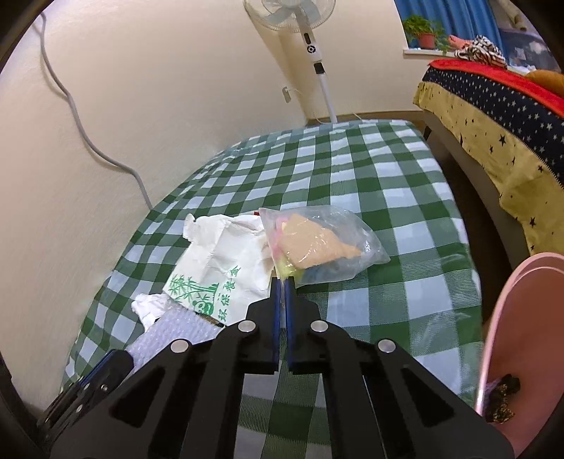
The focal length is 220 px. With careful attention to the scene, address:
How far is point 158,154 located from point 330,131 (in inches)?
13.83

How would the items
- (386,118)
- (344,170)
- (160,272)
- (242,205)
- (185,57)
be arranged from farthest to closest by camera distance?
(386,118), (185,57), (242,205), (344,170), (160,272)

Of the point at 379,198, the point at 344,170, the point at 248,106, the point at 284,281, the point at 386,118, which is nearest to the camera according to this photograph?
the point at 284,281

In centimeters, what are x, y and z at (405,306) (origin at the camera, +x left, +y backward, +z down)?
(-8.5, -12.5, 5.1)

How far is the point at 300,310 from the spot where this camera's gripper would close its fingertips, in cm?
3.9

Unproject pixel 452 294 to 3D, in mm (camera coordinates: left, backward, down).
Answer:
(-118, -111, 43)

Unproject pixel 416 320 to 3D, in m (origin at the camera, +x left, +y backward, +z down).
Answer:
(-0.089, -0.114, 0.058)

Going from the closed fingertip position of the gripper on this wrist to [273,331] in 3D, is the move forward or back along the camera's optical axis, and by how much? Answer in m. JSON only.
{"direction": "back", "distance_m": 0.050}

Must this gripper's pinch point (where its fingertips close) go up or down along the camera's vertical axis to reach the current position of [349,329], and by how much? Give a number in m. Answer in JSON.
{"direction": "down", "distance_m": 0.030}

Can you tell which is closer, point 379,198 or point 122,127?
point 379,198

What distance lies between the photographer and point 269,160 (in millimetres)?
388

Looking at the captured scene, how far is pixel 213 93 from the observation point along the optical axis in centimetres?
51.9

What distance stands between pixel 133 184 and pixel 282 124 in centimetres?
83.3

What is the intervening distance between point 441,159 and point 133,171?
1.149m

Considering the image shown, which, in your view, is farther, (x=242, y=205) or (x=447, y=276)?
(x=242, y=205)

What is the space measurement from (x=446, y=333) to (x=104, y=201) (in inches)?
17.99

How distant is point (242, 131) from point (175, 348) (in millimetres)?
715

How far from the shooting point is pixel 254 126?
2.406ft

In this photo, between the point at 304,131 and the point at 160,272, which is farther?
the point at 304,131

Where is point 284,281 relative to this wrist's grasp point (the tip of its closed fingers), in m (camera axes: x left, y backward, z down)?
(0.000, 0.011, -0.009)

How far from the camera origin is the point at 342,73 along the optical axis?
1027 mm

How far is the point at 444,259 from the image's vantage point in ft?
0.432

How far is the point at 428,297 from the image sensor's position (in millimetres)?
120

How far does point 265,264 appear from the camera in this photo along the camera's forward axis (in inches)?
6.48

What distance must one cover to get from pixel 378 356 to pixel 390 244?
12.5 cm

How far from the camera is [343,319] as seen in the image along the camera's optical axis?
14.0 centimetres

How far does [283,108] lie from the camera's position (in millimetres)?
990
